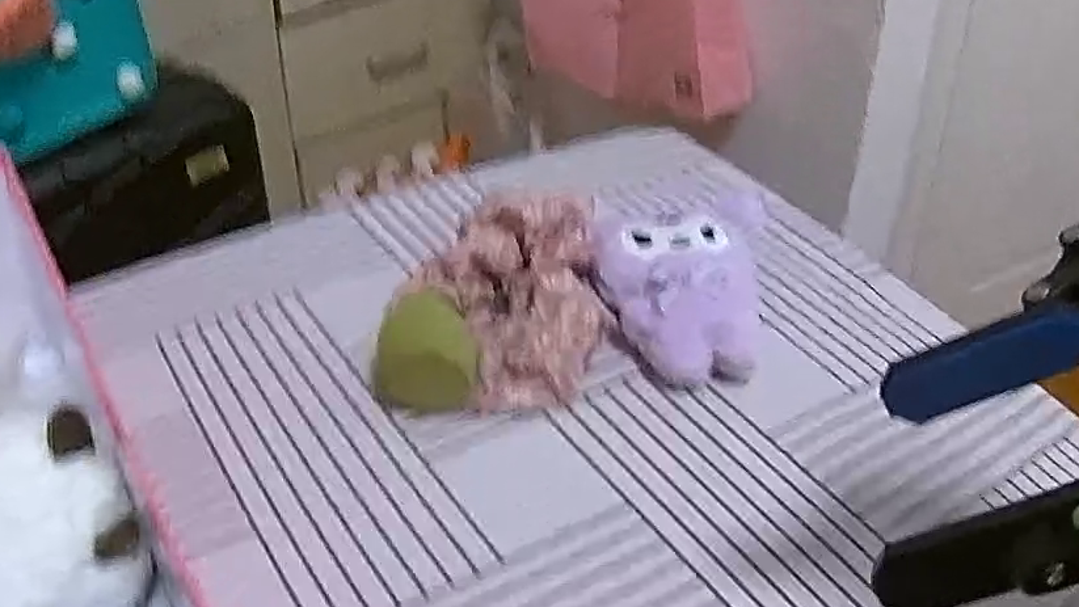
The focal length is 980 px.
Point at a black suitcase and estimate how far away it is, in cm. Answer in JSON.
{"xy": [171, 176], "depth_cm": 90.9}
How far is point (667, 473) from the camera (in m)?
0.36
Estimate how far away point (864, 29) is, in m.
0.81
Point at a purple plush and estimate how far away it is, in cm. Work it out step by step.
Position in the image: (681, 277)
Edge pixels: (608, 301), (755, 285)
Size in the image = sqrt((755 - 608)**2 + (301 - 285)**2) = 148 px
Real size ~ 6.4 cm
Distance from the camera = focal length * real size / size in the image = 980 * 6.4 / 148 = 42.4 cm
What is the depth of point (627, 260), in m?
0.41
